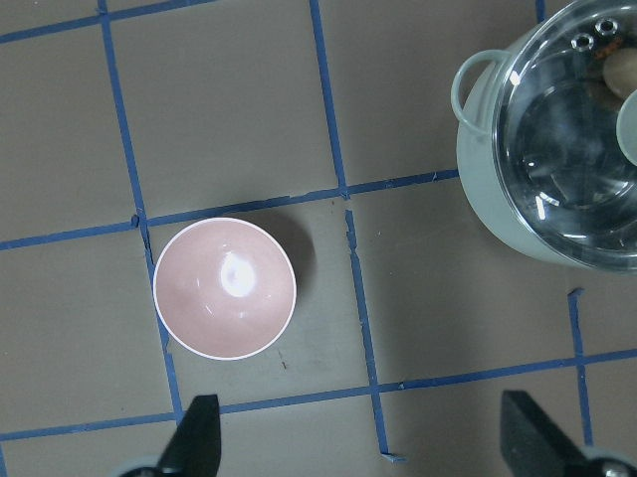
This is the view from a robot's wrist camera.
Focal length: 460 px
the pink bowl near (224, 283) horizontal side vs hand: left
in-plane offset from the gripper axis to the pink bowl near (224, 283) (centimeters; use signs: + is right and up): (-12.6, -3.4)
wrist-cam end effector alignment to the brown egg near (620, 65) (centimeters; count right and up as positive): (24.1, 18.1)
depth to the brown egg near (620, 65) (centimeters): 38.9
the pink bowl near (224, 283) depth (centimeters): 53.7
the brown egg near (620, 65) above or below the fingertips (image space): above
